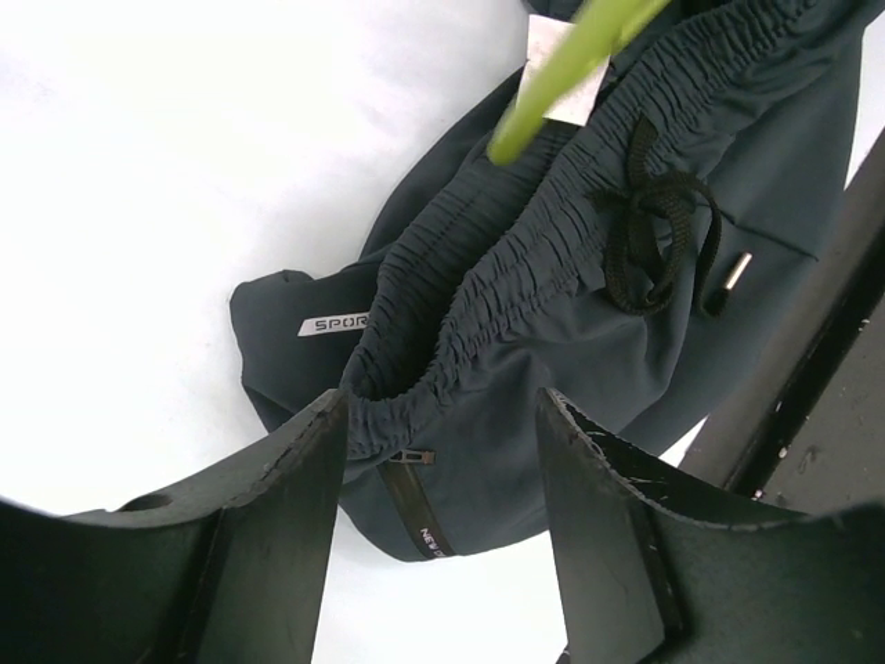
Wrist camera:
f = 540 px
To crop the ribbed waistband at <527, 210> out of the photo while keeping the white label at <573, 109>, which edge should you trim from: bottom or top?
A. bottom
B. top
A. bottom
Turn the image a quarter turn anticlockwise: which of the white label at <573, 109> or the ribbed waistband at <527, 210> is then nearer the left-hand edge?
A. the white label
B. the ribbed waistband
A. the white label
